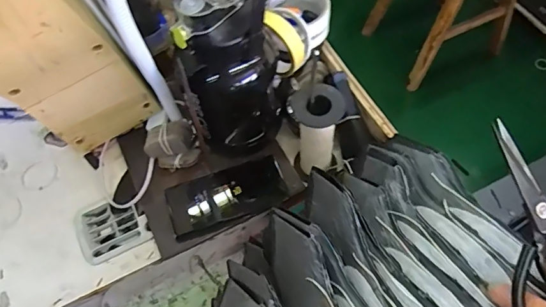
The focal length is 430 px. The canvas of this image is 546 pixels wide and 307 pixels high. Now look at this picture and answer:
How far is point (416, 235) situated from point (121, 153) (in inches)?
16.87

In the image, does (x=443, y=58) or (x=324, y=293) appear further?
(x=443, y=58)

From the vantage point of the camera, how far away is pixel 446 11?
136.5 cm

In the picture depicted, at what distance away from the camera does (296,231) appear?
40.7 cm

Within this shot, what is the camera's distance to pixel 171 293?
0.55 metres

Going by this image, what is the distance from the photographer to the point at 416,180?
457 millimetres

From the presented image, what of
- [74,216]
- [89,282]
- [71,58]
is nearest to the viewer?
[71,58]

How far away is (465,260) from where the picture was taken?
368 mm

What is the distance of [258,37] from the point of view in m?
0.44

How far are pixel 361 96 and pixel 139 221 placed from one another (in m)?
0.34

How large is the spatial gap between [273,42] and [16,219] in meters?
0.43

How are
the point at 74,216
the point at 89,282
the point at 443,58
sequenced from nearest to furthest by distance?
1. the point at 89,282
2. the point at 74,216
3. the point at 443,58

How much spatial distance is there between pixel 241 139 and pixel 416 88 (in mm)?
1197

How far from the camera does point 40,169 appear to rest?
0.62 metres

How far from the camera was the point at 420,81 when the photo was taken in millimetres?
1577

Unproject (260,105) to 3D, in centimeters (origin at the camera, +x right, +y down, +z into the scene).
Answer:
(-1.6, -6.4, 57.0)

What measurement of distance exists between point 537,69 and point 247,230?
157.8cm

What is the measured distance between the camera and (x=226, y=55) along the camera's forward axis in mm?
448

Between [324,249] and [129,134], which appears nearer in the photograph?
[324,249]

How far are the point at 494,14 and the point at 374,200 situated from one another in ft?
4.47

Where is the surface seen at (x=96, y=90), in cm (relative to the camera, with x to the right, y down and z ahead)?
(-22.0, -7.9, 53.7)

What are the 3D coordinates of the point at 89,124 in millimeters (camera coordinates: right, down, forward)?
(-244, -39, 574)

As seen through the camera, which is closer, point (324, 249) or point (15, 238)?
point (324, 249)
